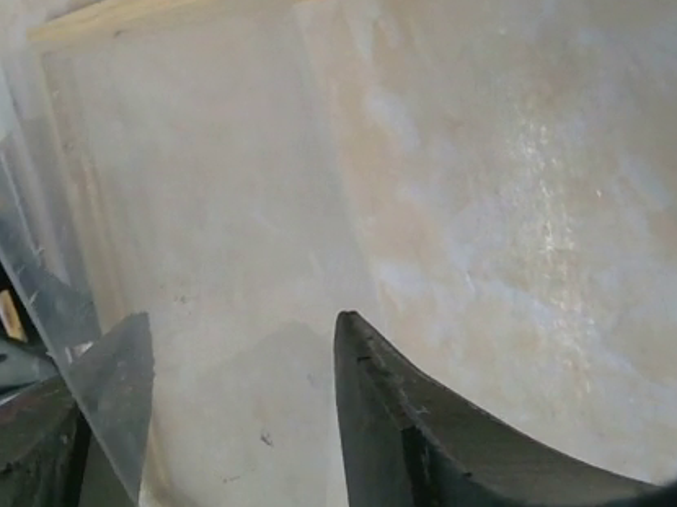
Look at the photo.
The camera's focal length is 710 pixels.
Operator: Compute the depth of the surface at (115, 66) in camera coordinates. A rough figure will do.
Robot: approximately 0.36 meters
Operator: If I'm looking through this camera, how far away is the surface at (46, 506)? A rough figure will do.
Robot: approximately 0.07 meters
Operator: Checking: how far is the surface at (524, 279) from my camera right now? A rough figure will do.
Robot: approximately 0.21 meters
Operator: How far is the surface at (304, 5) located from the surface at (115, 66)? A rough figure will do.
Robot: approximately 0.16 meters
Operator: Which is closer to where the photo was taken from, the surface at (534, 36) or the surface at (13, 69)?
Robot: the surface at (534, 36)
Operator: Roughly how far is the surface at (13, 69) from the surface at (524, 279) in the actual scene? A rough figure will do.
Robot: approximately 0.42 meters
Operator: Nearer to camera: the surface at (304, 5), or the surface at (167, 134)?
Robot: the surface at (304, 5)
